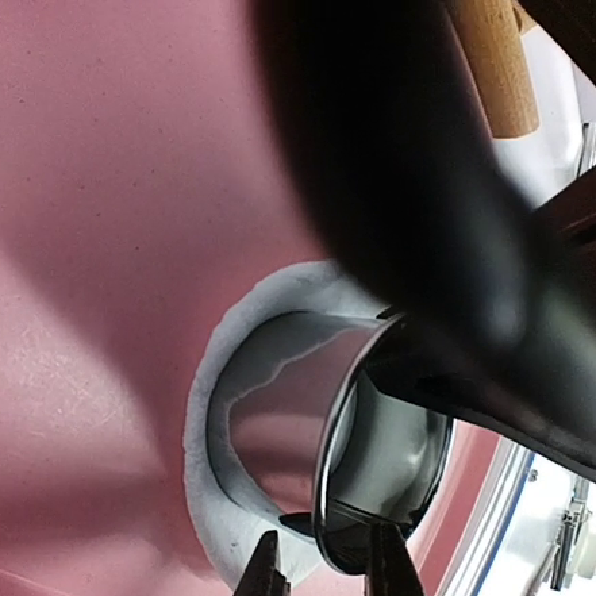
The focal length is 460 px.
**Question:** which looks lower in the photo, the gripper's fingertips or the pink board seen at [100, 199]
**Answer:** the gripper's fingertips

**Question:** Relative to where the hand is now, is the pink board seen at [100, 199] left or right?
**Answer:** left

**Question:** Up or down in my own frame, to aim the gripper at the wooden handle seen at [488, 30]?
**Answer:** up

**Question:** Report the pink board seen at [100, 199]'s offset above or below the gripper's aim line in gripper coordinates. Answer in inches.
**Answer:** up by 2.9

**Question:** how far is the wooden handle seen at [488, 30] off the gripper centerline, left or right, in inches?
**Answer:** right by 2.8

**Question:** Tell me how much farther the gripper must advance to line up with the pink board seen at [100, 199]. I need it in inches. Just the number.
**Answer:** 0.4

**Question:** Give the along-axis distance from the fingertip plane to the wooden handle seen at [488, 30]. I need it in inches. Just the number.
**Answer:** 5.7

